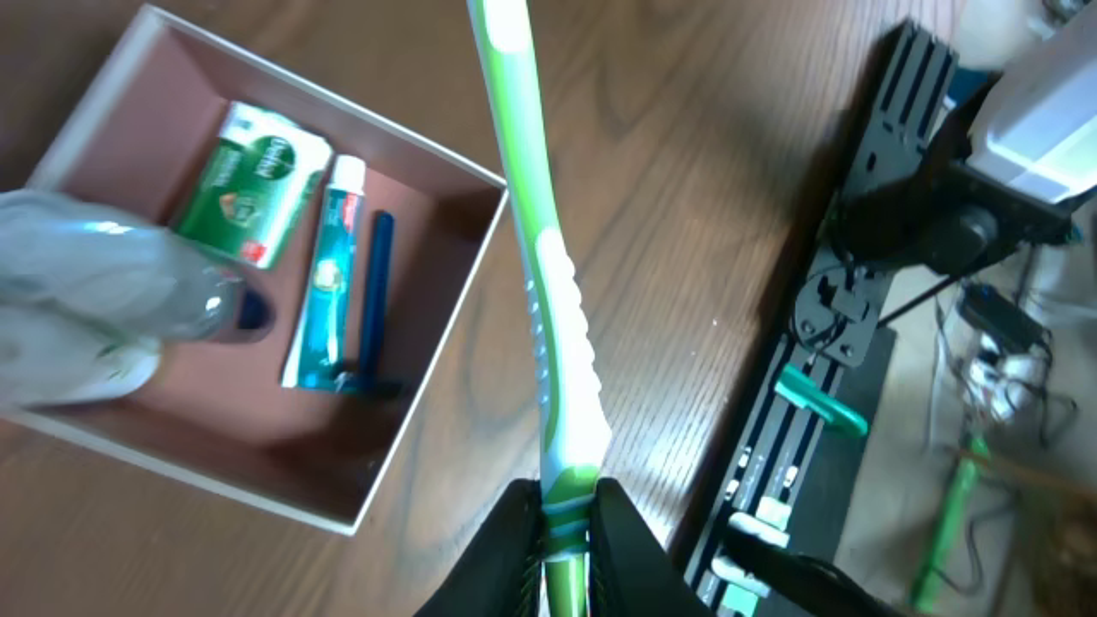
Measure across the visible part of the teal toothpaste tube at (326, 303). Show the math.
Actual size ≈ 14.3 cm
Opposite edges: (310, 388), (356, 158)
Apparent size = √((356 - 310)² + (388 - 158)²) = 235 px
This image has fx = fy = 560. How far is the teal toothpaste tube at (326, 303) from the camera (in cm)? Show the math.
Depth = focal length × actual size / apparent size = 560 × 14.3 / 235 = 34.1 cm
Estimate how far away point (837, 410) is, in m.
0.408
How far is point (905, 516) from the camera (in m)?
1.295
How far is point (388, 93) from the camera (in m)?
0.370
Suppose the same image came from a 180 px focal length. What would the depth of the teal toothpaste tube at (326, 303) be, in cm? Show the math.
Depth = focal length × actual size / apparent size = 180 × 14.3 / 235 = 11.0 cm
